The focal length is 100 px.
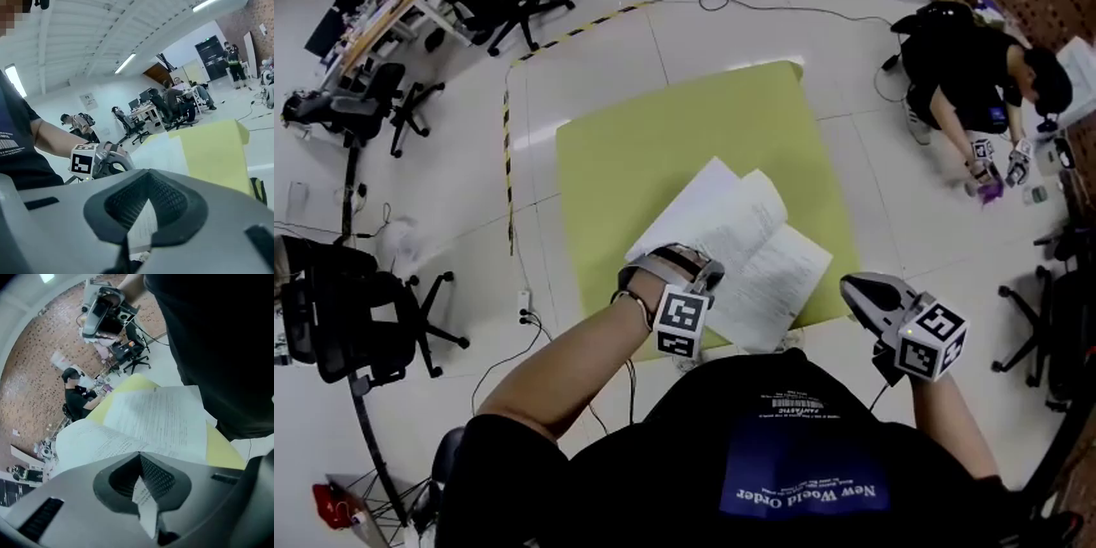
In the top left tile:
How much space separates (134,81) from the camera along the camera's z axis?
486.9cm

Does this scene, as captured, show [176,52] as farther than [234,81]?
Yes

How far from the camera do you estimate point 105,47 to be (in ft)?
6.81

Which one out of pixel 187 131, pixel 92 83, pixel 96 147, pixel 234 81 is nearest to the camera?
pixel 96 147

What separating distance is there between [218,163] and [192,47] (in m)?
7.49

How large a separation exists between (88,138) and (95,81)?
2.94m

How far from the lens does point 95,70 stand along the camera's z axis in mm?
3393

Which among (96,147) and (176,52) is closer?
(96,147)

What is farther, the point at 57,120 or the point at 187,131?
the point at 57,120

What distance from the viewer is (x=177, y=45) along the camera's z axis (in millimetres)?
4656

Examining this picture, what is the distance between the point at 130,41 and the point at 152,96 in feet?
7.58

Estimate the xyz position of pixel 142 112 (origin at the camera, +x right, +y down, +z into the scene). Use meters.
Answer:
(0.161, -0.745, 3.053)

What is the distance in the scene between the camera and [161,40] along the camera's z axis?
267.5 cm

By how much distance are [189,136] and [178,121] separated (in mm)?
1968

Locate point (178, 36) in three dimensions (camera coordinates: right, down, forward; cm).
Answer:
(143.5, -353.2, 238.5)

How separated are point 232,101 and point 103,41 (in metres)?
3.76

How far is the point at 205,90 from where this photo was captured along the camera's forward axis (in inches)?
81.11

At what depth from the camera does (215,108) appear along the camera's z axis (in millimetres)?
2082

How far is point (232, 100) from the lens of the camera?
1.92 meters

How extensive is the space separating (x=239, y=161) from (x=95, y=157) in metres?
0.42

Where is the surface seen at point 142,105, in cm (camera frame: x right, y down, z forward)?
(18.7, -112.6, 356.6)

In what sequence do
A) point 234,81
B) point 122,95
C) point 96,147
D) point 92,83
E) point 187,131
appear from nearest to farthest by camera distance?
point 96,147 < point 187,131 < point 234,81 < point 92,83 < point 122,95

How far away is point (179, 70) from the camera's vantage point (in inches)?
183.07
